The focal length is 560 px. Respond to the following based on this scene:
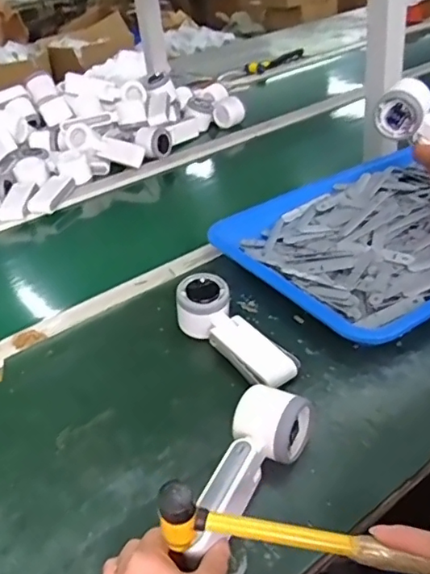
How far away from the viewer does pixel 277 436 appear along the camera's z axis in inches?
18.36

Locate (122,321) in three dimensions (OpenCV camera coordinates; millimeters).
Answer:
(-113, 43, 687)

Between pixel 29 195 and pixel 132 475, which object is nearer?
pixel 132 475

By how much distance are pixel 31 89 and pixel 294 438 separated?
3.515ft

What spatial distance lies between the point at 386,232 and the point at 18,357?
474 mm

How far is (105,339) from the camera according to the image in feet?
2.174

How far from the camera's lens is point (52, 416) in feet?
1.879

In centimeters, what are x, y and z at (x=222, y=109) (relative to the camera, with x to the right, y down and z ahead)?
(1.6, -37.4, 122.6)

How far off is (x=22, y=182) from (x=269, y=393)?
2.321ft

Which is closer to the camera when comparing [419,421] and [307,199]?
[419,421]

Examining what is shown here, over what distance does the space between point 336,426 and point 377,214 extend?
13.33 inches

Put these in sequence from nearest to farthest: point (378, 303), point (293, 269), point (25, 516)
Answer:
point (25, 516), point (378, 303), point (293, 269)

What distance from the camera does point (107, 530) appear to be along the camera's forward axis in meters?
0.443

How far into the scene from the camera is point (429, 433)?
49.4cm

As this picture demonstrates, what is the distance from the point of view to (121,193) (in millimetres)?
1102

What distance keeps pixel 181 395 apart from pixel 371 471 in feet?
0.695

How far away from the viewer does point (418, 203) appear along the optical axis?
2.542ft

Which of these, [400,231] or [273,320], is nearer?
[273,320]

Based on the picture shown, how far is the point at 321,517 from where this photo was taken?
44.1 cm

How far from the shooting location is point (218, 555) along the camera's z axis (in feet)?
1.254

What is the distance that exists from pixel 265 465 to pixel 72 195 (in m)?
0.712

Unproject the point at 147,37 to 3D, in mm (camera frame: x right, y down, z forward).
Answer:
(-161, -594, 1403)

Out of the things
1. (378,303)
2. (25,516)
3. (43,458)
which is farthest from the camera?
(378,303)
